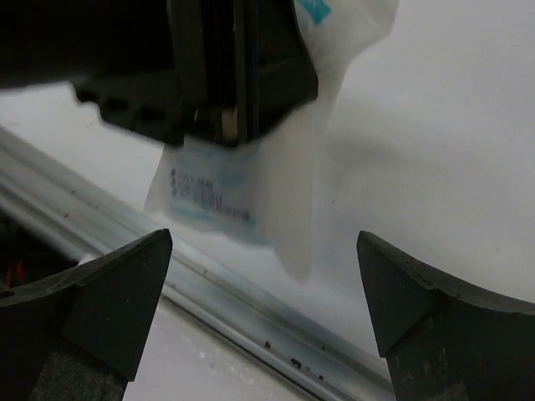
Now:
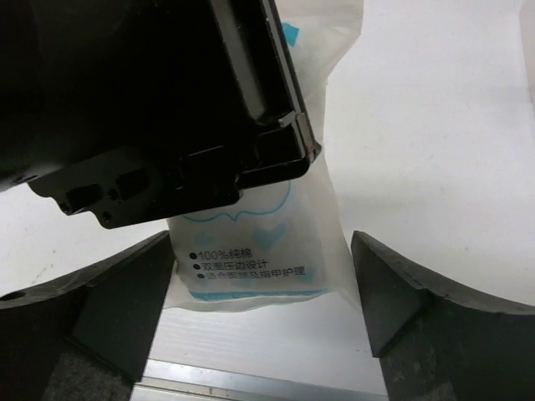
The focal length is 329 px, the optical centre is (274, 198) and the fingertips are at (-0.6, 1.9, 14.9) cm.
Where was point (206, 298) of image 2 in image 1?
[176, 210]
